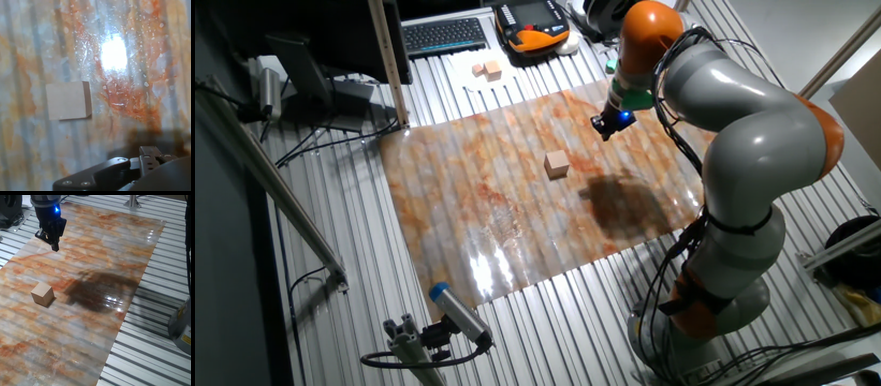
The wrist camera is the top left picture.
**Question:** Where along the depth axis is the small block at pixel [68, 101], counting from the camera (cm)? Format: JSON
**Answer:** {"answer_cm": 37.2}

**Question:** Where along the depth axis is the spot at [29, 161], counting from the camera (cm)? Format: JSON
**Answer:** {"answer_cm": 44.5}

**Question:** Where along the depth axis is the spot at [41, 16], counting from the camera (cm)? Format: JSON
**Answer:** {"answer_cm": 43.3}

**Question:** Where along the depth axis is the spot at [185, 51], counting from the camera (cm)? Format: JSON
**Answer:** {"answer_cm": 40.9}

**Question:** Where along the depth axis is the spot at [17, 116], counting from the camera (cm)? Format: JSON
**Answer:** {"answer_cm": 44.5}

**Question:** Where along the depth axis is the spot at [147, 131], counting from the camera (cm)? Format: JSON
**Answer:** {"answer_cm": 42.0}

